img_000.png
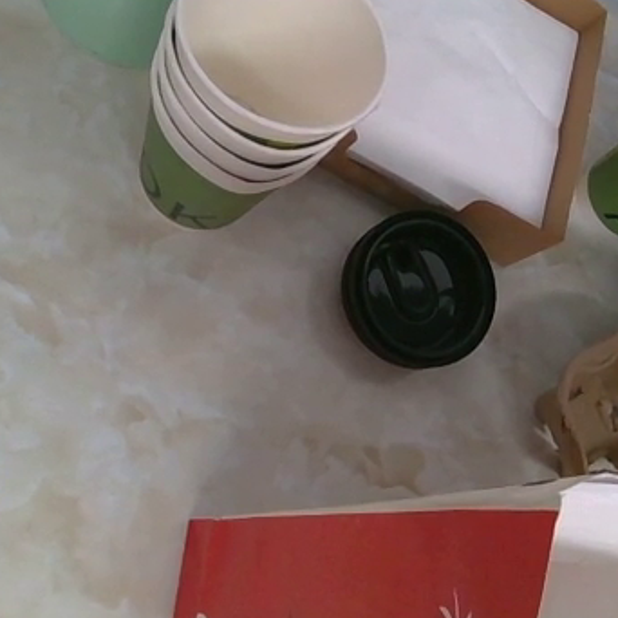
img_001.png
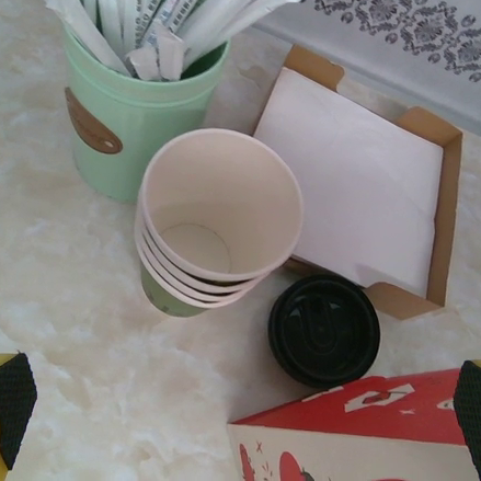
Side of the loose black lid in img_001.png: right.
